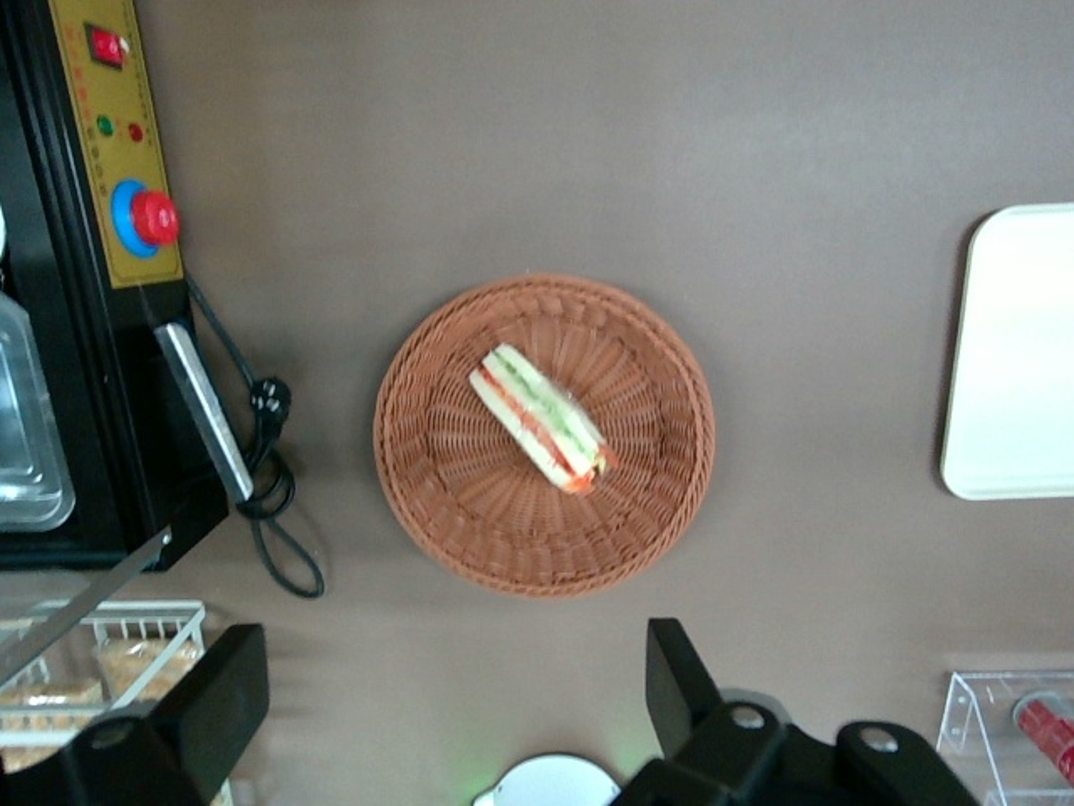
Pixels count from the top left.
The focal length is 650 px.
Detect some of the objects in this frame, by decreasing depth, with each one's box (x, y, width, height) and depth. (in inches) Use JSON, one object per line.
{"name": "white wire basket", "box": [0, 599, 206, 153], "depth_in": 26.7}
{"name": "packaged bread", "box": [97, 638, 104, 62], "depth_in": 26.4}
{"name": "brown wicker basket", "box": [374, 275, 341, 323], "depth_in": 24.2}
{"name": "white tray", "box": [941, 203, 133, 297], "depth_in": 23.5}
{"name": "packaged bread", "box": [468, 344, 150, 151], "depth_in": 19.9}
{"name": "clear plastic container", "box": [0, 294, 74, 238], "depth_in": 19.3}
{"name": "black electric machine", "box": [0, 0, 228, 569], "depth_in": 17.7}

